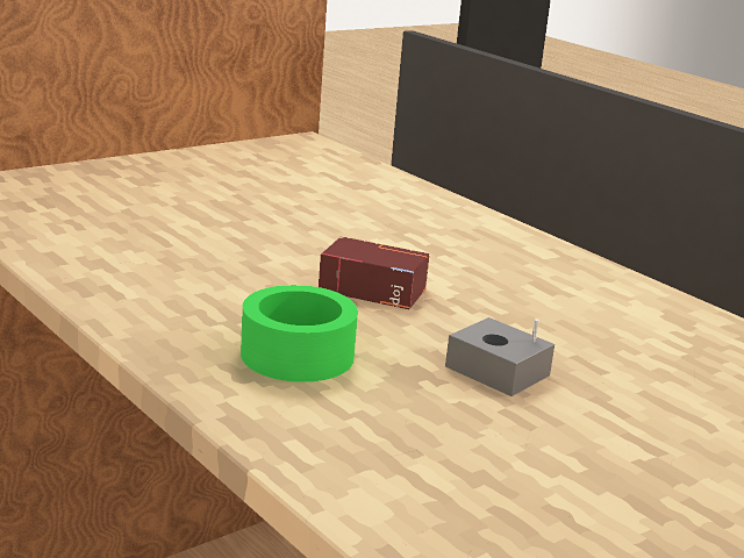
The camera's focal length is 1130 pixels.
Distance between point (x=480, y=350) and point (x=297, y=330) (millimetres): 166
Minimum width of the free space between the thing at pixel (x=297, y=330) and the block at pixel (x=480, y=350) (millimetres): 84
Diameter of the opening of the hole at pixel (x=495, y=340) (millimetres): 24
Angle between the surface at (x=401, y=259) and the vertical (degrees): 90
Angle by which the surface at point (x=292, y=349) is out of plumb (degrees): 0
